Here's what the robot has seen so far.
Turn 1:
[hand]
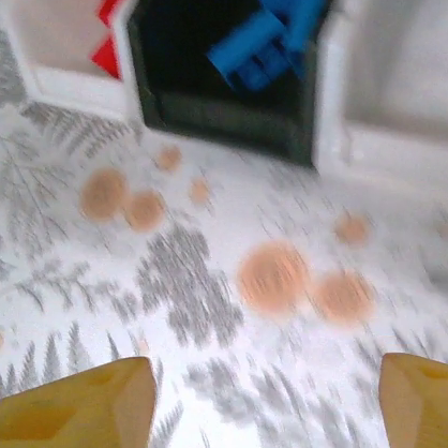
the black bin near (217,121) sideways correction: left 27 mm
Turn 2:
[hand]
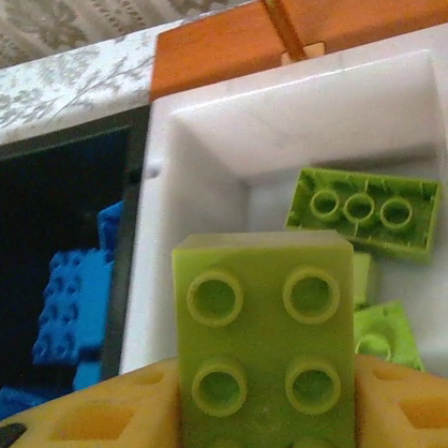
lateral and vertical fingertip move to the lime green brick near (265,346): left 1 mm and up 20 mm
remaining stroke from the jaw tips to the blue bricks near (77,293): 122 mm
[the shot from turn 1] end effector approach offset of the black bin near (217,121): 180 mm
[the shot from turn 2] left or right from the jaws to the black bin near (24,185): left
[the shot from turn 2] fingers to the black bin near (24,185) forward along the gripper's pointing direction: 144 mm
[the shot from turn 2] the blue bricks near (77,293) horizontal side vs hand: left
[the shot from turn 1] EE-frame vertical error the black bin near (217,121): up 18 mm
